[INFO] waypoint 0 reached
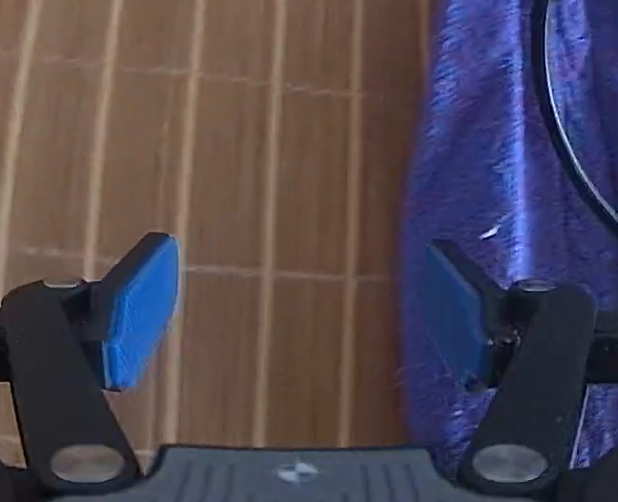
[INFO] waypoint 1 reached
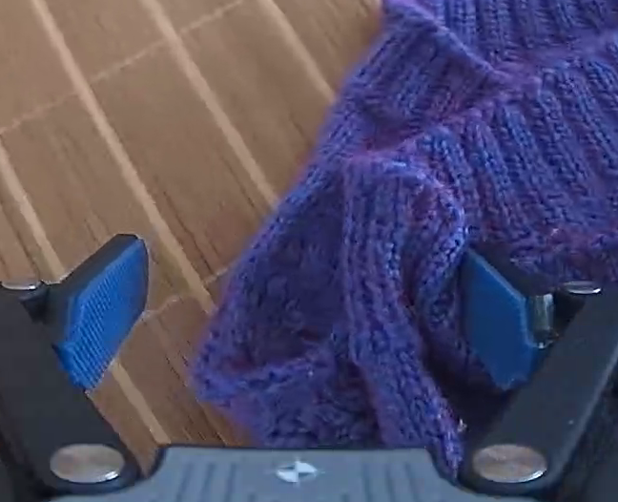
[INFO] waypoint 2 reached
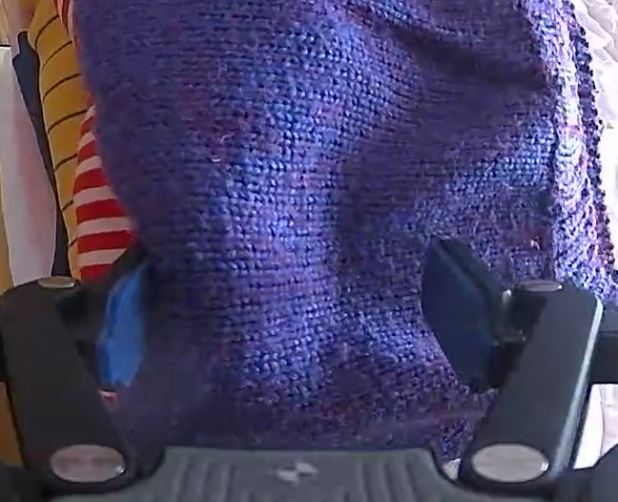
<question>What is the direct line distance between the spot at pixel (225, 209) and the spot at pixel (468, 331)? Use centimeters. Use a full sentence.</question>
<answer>The 3D distance between the spot at pixel (225, 209) and the spot at pixel (468, 331) comes to 4.9 centimetres.</answer>
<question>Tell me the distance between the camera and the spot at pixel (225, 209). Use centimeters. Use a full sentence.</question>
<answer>The spot at pixel (225, 209) is at a depth of 13.0 centimetres.</answer>
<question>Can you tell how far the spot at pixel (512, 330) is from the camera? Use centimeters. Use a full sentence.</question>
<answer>The z-distance from the camera to the spot at pixel (512, 330) is 10.6 centimetres.</answer>
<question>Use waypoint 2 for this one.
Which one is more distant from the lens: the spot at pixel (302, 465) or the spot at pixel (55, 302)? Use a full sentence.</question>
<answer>Comparing the spot at pixel (55, 302) and the spot at pixel (302, 465), the more distant object is the spot at pixel (55, 302).</answer>
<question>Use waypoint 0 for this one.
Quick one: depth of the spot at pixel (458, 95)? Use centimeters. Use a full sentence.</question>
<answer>From where the picture was taken, the spot at pixel (458, 95) is about 25.0 centimetres away.</answer>
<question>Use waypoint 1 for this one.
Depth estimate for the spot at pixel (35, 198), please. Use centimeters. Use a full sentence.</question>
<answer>From where the picture was taken, the spot at pixel (35, 198) is about 17.2 centimetres away.</answer>
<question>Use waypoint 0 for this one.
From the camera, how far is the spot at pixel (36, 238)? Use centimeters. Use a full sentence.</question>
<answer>The spot at pixel (36, 238) lies at roughly 22.5 centimetres from the camera.</answer>
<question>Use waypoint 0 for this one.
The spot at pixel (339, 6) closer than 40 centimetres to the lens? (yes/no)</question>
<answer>yes</answer>
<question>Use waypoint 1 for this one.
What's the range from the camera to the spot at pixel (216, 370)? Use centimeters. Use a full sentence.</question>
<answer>Looking through the camera, the spot at pixel (216, 370) is about 17.2 centimetres away.</answer>
